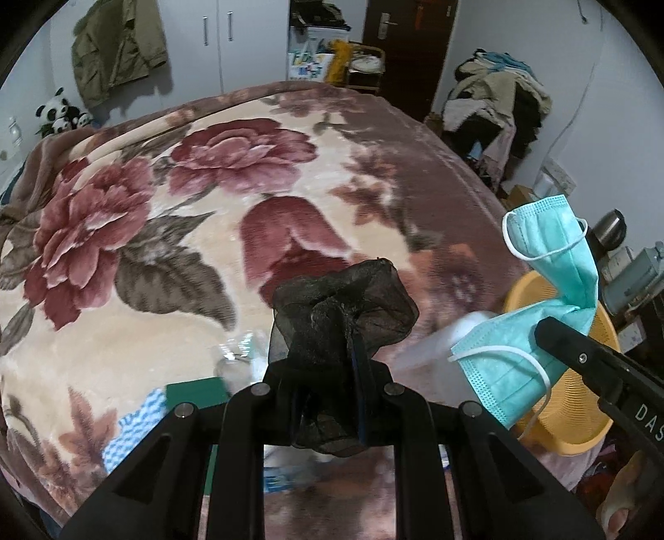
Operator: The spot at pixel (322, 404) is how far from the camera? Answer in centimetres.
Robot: 8.1 cm.
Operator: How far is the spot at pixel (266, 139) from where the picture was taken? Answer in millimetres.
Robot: 603 mm.
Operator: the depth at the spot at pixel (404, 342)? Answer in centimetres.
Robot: 32.5 cm.
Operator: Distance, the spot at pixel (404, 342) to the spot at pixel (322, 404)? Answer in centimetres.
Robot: 26.7 cm.
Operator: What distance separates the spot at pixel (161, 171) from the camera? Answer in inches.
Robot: 21.0 in.
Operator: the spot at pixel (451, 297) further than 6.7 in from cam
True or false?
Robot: True.
